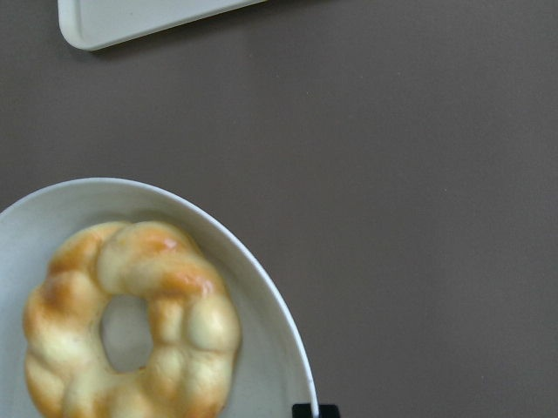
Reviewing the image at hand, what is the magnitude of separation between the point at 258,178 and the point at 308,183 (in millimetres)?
40

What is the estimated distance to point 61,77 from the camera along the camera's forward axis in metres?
0.38

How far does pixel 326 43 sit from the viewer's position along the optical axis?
307 mm

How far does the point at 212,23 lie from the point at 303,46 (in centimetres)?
8.4

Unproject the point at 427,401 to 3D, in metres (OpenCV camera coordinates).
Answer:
(0.101, 0.134, 0.276)

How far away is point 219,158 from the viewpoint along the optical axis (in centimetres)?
32.9

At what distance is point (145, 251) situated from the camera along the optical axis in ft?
0.67

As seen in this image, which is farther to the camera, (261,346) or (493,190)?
(493,190)

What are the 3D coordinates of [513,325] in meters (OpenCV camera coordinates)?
(0.153, 0.077, 0.264)

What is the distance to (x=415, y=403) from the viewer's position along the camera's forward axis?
0.914ft

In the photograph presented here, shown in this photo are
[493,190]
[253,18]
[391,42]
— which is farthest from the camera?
[253,18]

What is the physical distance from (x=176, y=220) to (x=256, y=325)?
69 mm

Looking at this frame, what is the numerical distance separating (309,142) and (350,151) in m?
0.03

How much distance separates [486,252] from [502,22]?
15.7 cm

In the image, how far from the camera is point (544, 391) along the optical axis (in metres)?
0.26

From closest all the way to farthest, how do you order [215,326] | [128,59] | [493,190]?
[215,326], [493,190], [128,59]

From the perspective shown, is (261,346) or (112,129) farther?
(112,129)

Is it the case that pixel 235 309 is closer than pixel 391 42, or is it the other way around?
pixel 235 309

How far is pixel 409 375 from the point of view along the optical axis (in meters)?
0.28

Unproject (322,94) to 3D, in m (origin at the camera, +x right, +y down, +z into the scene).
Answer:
(0.032, -0.086, 0.307)

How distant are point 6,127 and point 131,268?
29.7 cm

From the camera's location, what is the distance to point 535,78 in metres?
0.27

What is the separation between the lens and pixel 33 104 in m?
0.39
